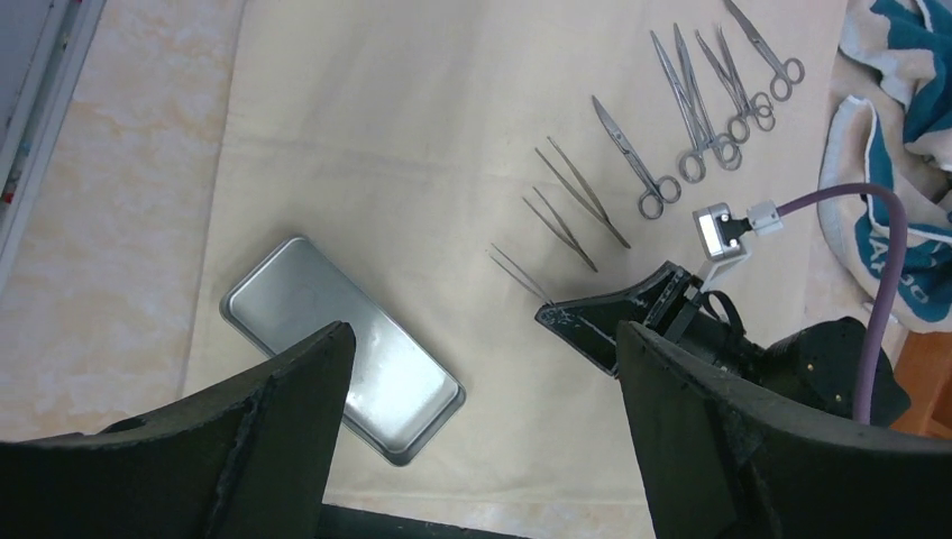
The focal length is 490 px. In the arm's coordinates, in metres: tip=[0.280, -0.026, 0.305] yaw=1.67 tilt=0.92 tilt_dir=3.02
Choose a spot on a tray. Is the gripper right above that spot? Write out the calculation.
Tray: at (295, 294)
Spot straight below the gripper: (394, 299)
Offset right in the picture: about -0.081 m
Offset up in the picture: about 0.005 m
Picture right, in the arm's axes = (cos(yaw), sin(yaw)) = (cos(1.67), sin(1.67)) = (-0.099, 0.995)
Picture up, in the arm's axes = (-sin(yaw), cos(yaw)) = (-0.995, -0.099)
Move = offset right * picture right + offset up * picture up = -0.081 * (-0.099, 0.995) + 0.005 * (-0.995, -0.099) = (0.003, -0.081) m
Goal = tip + move = (0.280, -0.026) + (0.003, -0.081) = (0.283, -0.107) m
Distance to move = sqrt(0.003^2 + (-0.081)^2) = 0.081 m
Lined up (within 0.02 m)? 0.081 >= 0.02, so no
